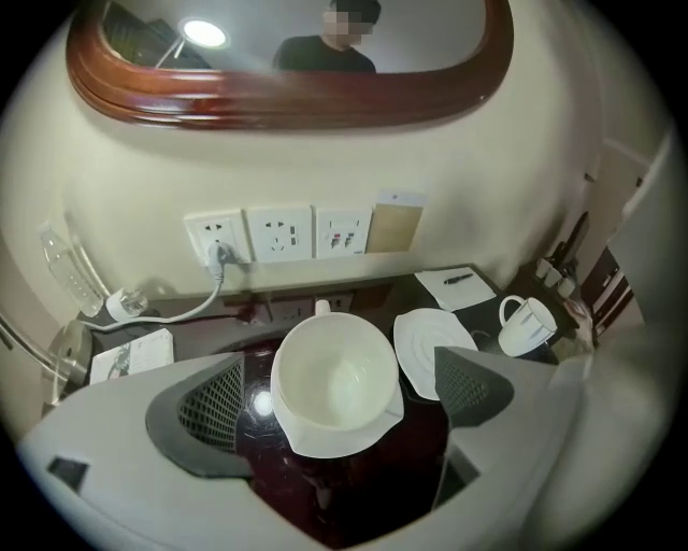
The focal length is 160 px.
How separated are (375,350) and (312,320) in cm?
5.3

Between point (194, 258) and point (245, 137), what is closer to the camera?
point (245, 137)

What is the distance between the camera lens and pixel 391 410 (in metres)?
0.14

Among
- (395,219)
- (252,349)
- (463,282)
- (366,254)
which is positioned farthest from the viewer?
(463,282)

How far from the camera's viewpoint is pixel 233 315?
0.23 m

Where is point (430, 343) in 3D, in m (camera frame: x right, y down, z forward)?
(0.134, 0.107, 0.211)

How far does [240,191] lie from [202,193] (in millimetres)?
53

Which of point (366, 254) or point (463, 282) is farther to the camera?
point (463, 282)

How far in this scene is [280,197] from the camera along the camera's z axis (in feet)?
0.65

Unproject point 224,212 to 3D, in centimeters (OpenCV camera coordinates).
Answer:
(-15.8, -8.1, 18.5)

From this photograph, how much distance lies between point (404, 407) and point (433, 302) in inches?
7.91

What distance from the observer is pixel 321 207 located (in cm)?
22.4

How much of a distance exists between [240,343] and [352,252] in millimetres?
226

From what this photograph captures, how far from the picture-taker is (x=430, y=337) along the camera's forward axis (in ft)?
0.72

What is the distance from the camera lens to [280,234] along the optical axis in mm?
226

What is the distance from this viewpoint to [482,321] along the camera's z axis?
25.5cm

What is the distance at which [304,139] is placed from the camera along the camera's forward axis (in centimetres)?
16.4
